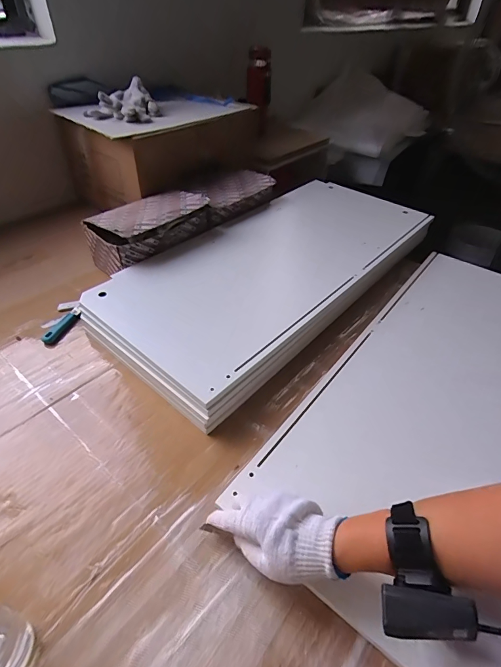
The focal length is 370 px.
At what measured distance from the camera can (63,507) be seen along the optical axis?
0.451 m

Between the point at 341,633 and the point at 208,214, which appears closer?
the point at 341,633

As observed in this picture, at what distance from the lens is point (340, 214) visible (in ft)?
3.460

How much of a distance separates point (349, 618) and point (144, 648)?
203 mm

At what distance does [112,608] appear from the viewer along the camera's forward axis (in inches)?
14.90

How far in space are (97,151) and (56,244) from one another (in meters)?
0.254

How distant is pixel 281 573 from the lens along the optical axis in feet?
1.168

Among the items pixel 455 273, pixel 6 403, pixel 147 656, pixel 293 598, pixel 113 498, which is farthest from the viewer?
pixel 455 273

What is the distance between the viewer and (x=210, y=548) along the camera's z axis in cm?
43.0

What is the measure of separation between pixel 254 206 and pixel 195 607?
34.52 inches

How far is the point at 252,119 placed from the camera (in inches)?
45.06

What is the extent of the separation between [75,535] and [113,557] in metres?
0.054

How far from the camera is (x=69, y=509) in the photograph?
45.0cm

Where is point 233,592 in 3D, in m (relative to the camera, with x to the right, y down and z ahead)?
(-0.018, 0.276, 0.397)

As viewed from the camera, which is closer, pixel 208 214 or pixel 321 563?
pixel 321 563

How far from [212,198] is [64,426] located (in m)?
0.613

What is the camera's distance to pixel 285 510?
0.381 meters

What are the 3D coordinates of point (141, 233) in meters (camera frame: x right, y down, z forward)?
(-0.212, -0.196, 0.730)

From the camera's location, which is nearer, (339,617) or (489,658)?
(489,658)

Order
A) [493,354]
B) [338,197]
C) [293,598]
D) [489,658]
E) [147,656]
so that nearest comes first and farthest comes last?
1. [489,658]
2. [147,656]
3. [293,598]
4. [493,354]
5. [338,197]

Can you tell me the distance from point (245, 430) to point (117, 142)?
681 millimetres

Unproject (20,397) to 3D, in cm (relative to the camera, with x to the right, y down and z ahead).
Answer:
(-35.7, 9.9, 57.9)

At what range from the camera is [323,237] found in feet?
3.498
